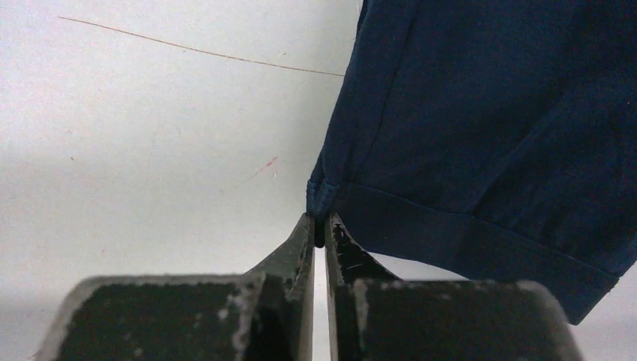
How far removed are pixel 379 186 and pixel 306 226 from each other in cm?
4.4

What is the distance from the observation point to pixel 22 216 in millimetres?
131

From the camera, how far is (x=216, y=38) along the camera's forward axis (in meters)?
0.12

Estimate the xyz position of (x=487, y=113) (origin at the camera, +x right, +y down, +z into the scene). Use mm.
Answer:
(72, -30, 139)

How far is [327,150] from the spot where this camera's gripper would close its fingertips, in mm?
33

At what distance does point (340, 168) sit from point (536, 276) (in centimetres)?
12.3

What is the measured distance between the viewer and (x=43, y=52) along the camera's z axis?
115mm

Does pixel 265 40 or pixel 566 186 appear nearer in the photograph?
pixel 265 40

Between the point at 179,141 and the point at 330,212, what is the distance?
0.230 feet

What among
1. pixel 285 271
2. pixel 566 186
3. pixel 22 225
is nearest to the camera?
pixel 285 271

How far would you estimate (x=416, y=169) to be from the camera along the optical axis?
14.6 cm

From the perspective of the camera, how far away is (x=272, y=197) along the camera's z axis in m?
0.15

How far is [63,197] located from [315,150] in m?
0.11

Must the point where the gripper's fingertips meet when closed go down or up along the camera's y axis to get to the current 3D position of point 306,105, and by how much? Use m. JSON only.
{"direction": "up", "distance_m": 0.049}

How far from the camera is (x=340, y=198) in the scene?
0.15 m

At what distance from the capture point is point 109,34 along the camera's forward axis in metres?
0.12

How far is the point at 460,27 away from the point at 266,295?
13.4cm

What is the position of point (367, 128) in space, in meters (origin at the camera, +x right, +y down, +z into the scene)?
(0.020, -0.023, 0.136)

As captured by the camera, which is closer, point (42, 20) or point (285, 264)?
point (285, 264)

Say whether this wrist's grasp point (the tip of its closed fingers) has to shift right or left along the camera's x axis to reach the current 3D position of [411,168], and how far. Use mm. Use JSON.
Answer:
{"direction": "right", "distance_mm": 41}

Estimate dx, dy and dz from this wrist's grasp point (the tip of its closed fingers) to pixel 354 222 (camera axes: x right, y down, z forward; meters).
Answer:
(0.016, 0.002, 0.003)

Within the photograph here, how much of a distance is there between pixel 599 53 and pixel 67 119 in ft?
0.71

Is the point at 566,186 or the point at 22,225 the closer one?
the point at 22,225

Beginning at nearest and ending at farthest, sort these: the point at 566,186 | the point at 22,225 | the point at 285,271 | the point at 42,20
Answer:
the point at 285,271 < the point at 42,20 < the point at 22,225 < the point at 566,186

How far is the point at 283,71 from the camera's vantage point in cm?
13.1

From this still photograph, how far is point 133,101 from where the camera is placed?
0.12m

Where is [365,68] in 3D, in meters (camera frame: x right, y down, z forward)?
(0.017, -0.045, 0.127)
